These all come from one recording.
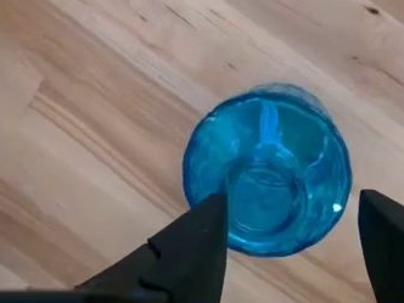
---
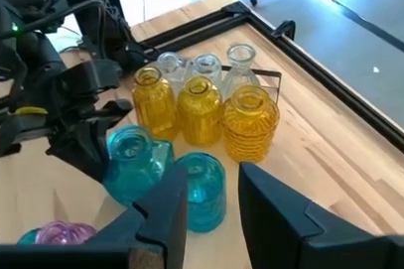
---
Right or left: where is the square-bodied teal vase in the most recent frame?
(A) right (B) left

(B)

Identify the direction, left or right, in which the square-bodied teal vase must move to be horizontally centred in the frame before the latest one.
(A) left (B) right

(A)

